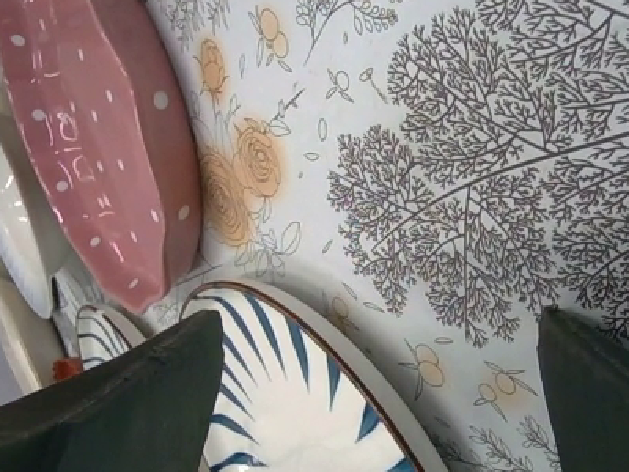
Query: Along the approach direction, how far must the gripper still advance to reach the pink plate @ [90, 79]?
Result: 170 millimetres along the approach axis.
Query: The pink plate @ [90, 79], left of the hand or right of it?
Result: left
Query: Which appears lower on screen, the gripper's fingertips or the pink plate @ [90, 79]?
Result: In the photo, the gripper's fingertips appear lower than the pink plate @ [90, 79].
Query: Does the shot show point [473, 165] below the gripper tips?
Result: No.
